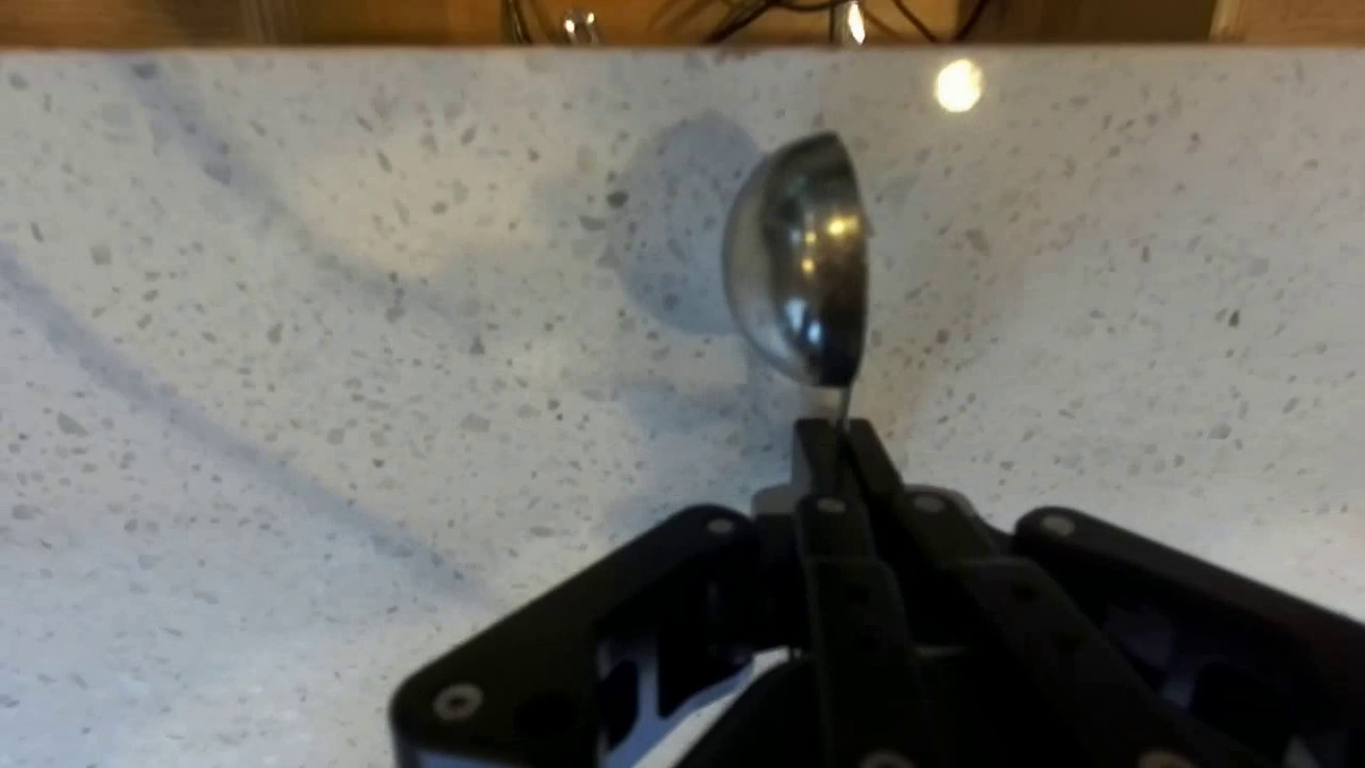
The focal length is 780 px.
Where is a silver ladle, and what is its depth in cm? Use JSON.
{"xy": [800, 267], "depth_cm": 13.0}
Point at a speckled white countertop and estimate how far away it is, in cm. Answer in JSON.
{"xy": [319, 427], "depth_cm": 15.1}
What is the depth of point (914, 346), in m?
0.17
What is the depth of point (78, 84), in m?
0.12
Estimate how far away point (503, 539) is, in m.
0.17
